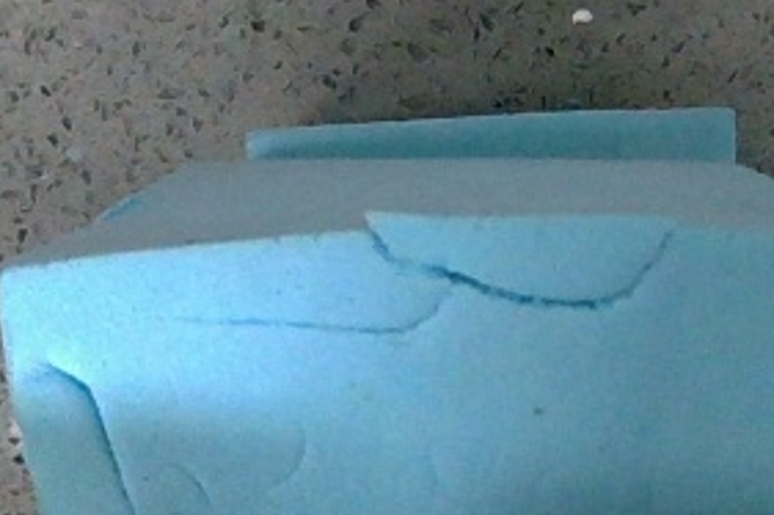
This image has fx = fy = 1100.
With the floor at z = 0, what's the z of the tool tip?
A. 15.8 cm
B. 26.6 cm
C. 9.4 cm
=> C.
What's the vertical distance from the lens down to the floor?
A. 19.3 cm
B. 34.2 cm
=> A.
